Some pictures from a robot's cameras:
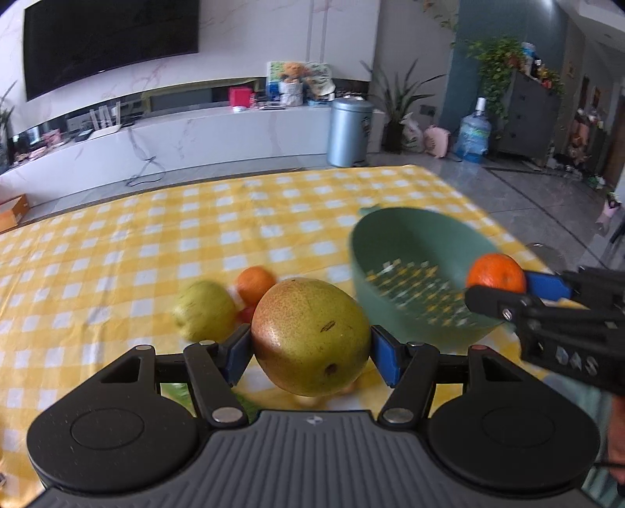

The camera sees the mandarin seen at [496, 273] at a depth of 0.16m.
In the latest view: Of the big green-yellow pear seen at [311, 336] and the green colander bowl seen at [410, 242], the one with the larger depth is the green colander bowl.
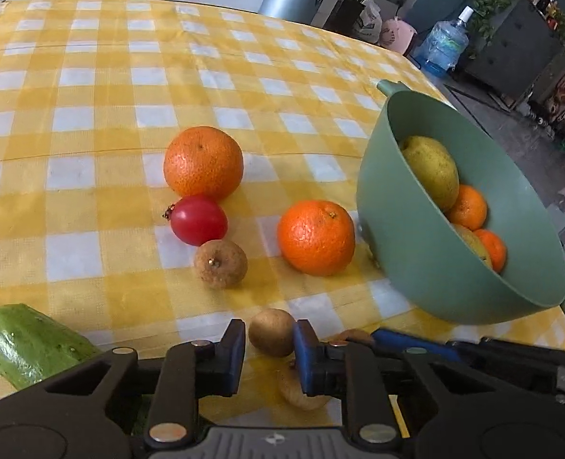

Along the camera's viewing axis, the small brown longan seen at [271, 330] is 0.14m out.
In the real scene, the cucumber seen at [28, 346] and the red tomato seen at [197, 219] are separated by 0.11m, point to point.
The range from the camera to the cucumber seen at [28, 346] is 0.10m.
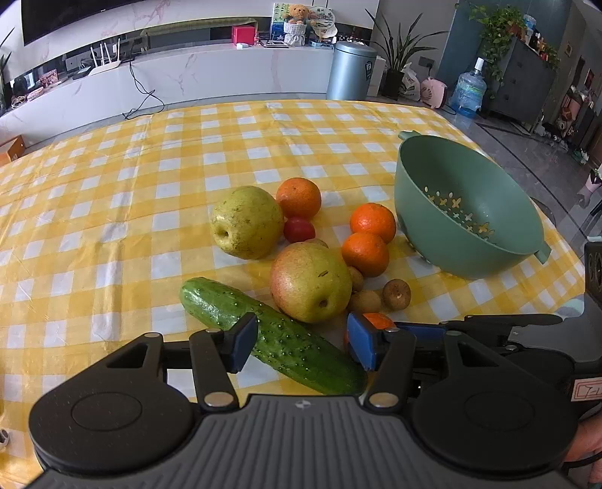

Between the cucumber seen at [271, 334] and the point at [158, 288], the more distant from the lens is the point at [158, 288].
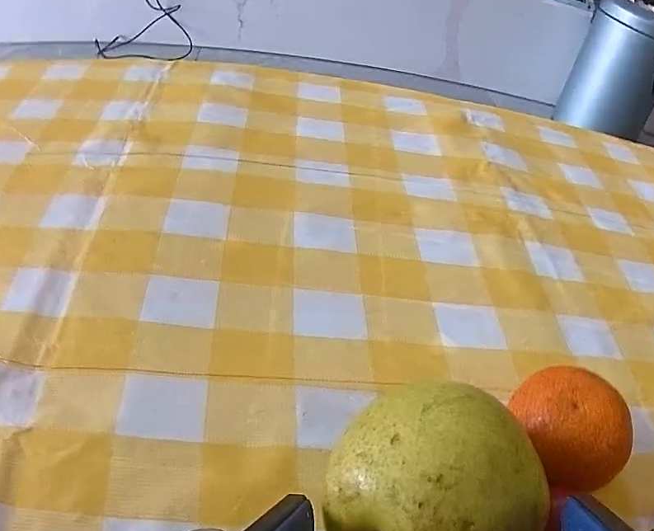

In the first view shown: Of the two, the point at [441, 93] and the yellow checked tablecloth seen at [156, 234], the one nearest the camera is the yellow checked tablecloth seen at [156, 234].
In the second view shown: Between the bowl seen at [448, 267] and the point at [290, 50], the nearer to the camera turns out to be the bowl seen at [448, 267].
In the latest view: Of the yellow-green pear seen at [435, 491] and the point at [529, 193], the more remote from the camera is the point at [529, 193].
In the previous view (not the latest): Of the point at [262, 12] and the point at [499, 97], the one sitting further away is the point at [499, 97].
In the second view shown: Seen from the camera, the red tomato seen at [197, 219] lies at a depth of 0.18m.
